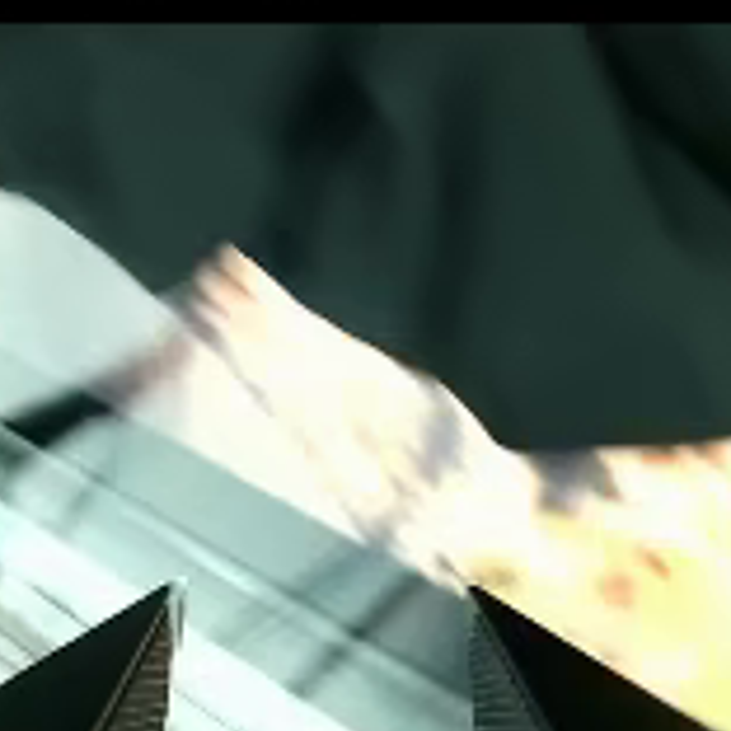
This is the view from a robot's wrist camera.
how far away is the point at (246, 634) from the camera in this shot

46.5 cm, roughly.

Is the point at (260, 616) nearer than 92 cm to the camera or not?

yes

How much more distant than the point at (306, 339) is the point at (82, 508)?

Around 12.4 cm deeper.

The point at (302, 222) or the point at (578, 72), farther from camera?

The point at (302, 222), it's more distant.

For the log: distance between the point at (503, 302) and the point at (246, 634)?

I get 21.4 cm.

I need to know if the point at (503, 302) is closer than 50 cm to the camera.

yes

